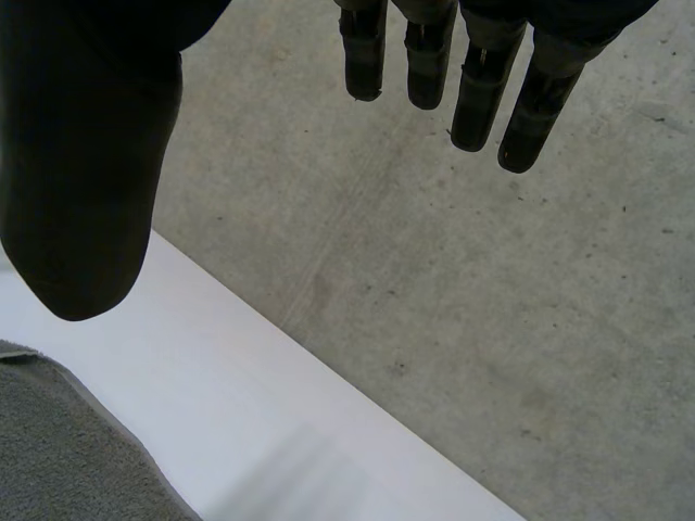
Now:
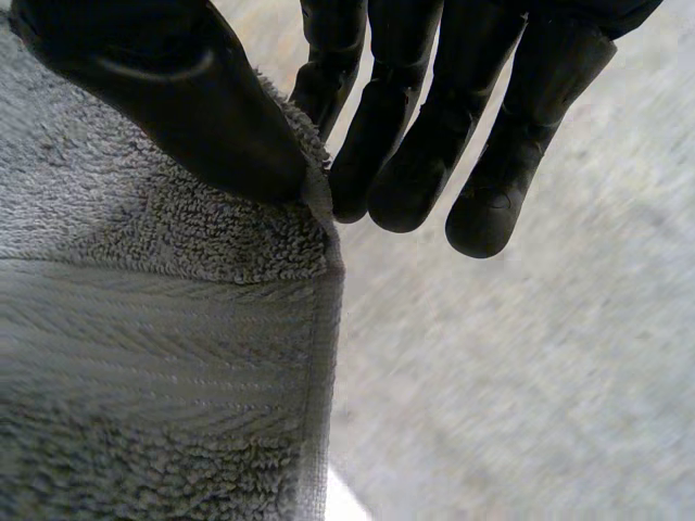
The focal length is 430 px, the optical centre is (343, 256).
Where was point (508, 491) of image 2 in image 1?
[566, 402]
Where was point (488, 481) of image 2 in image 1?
[545, 398]
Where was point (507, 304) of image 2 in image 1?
[530, 231]
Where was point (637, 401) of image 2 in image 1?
[672, 293]
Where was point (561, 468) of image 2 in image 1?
[612, 371]
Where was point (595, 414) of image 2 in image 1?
[634, 314]
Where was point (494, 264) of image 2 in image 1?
[510, 195]
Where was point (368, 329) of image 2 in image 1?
[404, 284]
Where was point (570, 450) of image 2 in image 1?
[617, 353]
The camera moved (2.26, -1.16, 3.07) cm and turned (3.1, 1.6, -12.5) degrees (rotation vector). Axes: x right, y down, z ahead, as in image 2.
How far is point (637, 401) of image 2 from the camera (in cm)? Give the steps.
Same point in image 1: (672, 293)
Lens distortion: small
Corrected for the turn = (672, 293) rotated by (-3.1, -1.6, 12.5) degrees = (639, 384)
Shift in y = 384 - 401 = -17 px
Pixels from centre = 384 - 256 = 128 px
Depth = (focal length * move down - pixels from centre * move ahead) / shift = (430 * (-1.16) - 128 * 3.07) / (-17) = (-498.8 - 392.96) / (-17) = -891.76 / (-17) = 52.5 cm
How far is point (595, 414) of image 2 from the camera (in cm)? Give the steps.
Same point in image 1: (634, 314)
Lens distortion: small
Corrected for the turn = (634, 314) rotated by (-3.1, -1.6, 12.5) degrees = (599, 397)
Shift in y = 397 - 414 = -17 px
Pixels from centre = 397 - 256 = 141 px
Depth = (focal length * move down - pixels from centre * move ahead) / shift = (430 * (-1.16) - 141 * 3.07) / (-17) = (-498.8 - 432.87) / (-17) = -931.67 / (-17) = 54.8 cm
